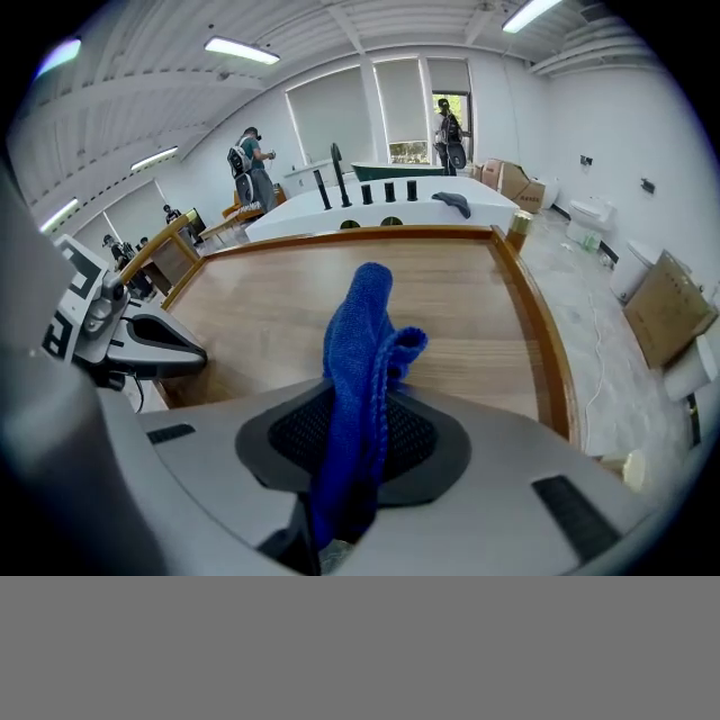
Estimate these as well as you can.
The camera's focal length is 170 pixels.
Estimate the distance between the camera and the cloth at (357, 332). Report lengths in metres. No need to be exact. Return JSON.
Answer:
{"result_m": 0.1}
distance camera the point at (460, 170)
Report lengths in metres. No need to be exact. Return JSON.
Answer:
{"result_m": 2.3}
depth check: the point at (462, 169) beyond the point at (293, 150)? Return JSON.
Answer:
{"result": false}
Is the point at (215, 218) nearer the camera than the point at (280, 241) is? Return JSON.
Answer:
{"result": false}
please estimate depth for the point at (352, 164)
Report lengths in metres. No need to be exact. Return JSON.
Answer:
{"result_m": 2.0}
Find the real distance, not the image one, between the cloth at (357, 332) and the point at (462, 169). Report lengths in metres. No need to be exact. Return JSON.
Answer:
{"result_m": 3.6}
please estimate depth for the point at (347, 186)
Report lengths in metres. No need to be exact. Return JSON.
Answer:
{"result_m": 1.2}
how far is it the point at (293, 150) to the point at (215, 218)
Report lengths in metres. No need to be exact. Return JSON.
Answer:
{"result_m": 2.9}
